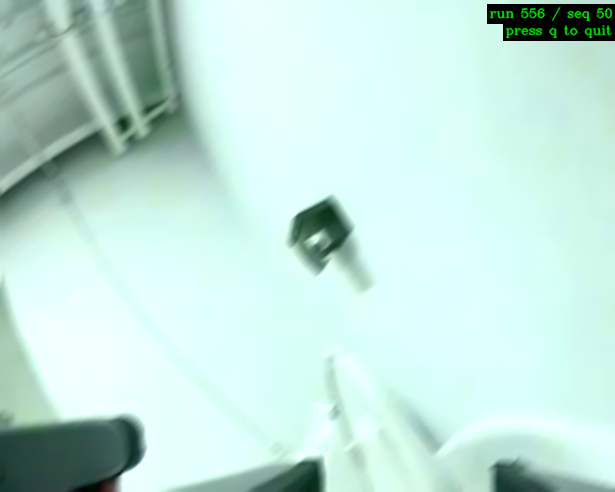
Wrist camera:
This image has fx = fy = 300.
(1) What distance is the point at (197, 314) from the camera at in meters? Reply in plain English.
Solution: I'd estimate 1.81 m.
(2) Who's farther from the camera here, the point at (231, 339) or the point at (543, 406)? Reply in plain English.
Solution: The point at (231, 339) is deeper.
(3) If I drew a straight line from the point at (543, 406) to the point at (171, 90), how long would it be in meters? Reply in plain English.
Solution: That's roughly 2.48 m.
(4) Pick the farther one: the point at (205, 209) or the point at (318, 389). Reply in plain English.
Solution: Looks like the point at (205, 209).
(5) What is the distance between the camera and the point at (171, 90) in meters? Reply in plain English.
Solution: 2.01 m, roughly.
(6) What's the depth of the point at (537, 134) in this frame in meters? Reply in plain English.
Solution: Maybe 0.26 m.
